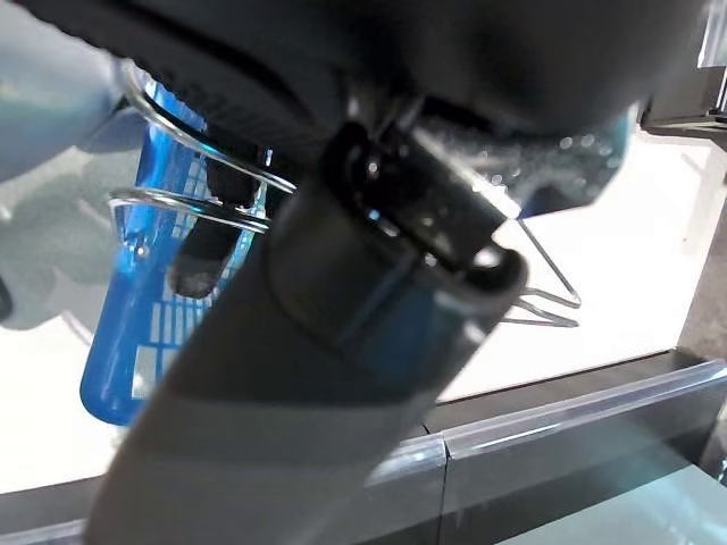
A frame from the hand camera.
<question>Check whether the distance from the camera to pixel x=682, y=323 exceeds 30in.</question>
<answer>yep</answer>
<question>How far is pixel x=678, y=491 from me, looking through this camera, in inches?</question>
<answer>Close to 34.2in.</answer>
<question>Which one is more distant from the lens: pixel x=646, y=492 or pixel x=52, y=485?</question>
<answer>The more distant is pixel x=646, y=492.</answer>
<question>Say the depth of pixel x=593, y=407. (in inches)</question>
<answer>The depth is 28.8in.</answer>
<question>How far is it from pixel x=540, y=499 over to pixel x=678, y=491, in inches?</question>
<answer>The distance is about 17.5in.</answer>
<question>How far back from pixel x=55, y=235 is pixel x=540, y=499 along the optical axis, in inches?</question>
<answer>Roughly 12.0in farther from the camera.</answer>
